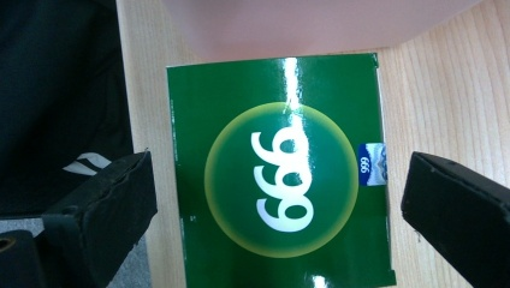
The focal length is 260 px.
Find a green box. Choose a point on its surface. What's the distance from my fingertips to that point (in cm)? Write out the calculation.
Where the fingertips would meet: pixel (275, 159), depth: about 11.2 cm
Green box: pixel (280, 169), depth: about 9.1 cm
Forward = object depth - fingertip depth = 9.1 - 11.2 = -2.1 cm
Right of the fingertips: about 0.0 cm
Down from the fingertips: about 0.3 cm
Straight-line distance = sqrt(forward^2 + right^2 + down^2) = sqrt((-2.1)^2 + 0.0^2 + 0.3^2) = 2.1 cm
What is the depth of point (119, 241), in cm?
6.8
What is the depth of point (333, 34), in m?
0.136
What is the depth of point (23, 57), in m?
0.164
